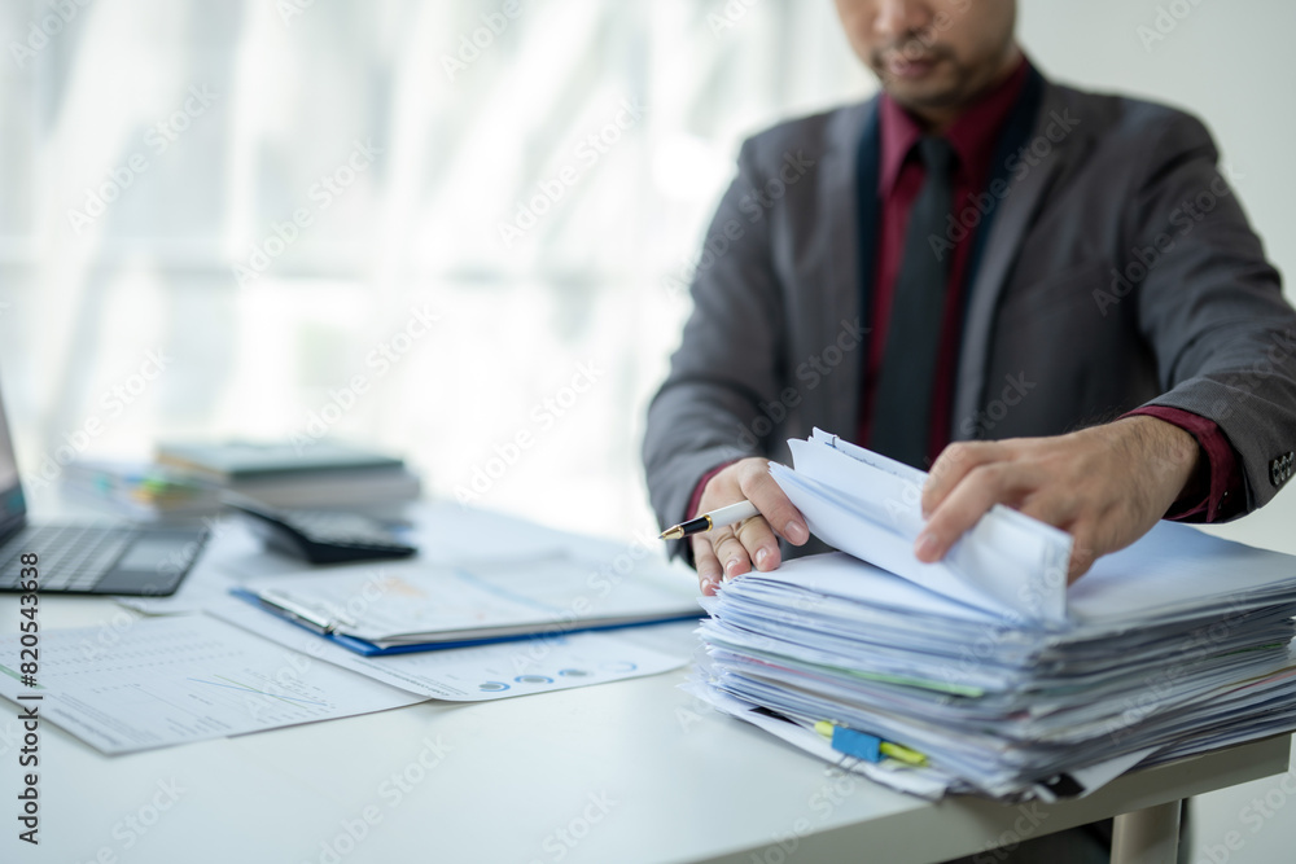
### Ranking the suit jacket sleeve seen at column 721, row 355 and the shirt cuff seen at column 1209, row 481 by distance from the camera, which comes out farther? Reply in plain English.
Comparing the suit jacket sleeve seen at column 721, row 355 with the shirt cuff seen at column 1209, row 481, the object at greater depth is the suit jacket sleeve.

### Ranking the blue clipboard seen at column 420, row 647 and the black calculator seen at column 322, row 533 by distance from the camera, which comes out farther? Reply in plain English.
Comparing the blue clipboard seen at column 420, row 647 with the black calculator seen at column 322, row 533, the object at greater depth is the black calculator.

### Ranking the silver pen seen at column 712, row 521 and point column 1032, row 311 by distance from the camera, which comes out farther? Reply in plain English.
Comparing the silver pen seen at column 712, row 521 with point column 1032, row 311, the object at greater depth is point column 1032, row 311.

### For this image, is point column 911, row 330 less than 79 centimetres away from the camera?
no

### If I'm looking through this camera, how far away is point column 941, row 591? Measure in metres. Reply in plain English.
Point column 941, row 591 sits 0.960 metres from the camera.

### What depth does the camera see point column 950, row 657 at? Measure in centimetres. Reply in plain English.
Point column 950, row 657 sits 92.6 centimetres from the camera.

